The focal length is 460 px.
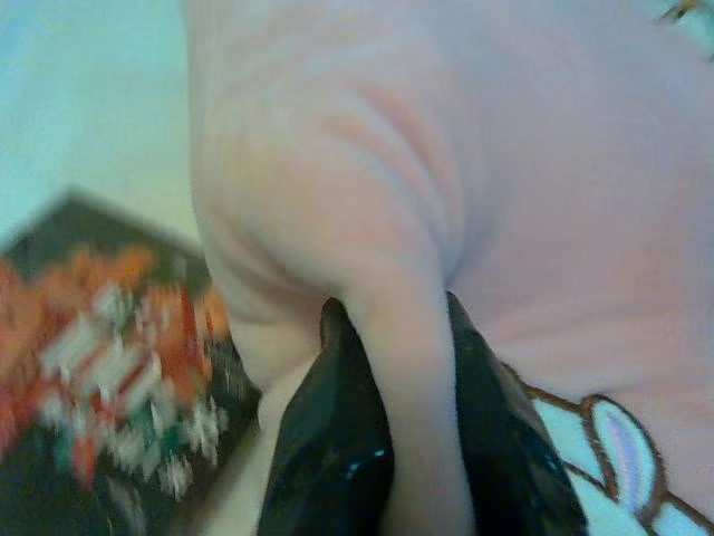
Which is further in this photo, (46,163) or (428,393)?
(46,163)

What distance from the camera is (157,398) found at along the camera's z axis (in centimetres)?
19.4

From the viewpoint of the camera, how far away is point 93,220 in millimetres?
233

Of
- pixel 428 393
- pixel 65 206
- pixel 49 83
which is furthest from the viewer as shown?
pixel 49 83

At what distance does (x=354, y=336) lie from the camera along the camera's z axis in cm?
6.6

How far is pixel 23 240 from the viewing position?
0.722 feet

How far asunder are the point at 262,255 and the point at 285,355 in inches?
1.66

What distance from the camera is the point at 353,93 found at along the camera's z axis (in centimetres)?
9.6

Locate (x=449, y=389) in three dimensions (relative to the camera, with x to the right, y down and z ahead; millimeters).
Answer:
(12, 16, 61)

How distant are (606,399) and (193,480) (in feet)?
0.506

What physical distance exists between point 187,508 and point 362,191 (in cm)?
16.1

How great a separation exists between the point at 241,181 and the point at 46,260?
0.569 feet

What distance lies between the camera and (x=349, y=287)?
6.7cm

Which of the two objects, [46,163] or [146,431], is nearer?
[146,431]

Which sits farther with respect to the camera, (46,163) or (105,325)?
(46,163)

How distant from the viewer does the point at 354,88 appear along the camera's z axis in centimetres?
9.8

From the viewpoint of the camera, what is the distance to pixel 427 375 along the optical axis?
0.200 feet

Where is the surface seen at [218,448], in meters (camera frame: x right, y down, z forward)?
(-0.059, 0.074, 0.189)

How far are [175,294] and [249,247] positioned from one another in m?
0.139

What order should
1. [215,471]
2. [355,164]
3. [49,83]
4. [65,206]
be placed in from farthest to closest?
[49,83] → [65,206] → [215,471] → [355,164]

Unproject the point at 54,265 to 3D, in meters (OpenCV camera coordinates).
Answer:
(-0.144, -0.001, 0.215)

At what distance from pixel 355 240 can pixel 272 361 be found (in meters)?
0.077

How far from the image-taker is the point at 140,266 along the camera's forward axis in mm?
222
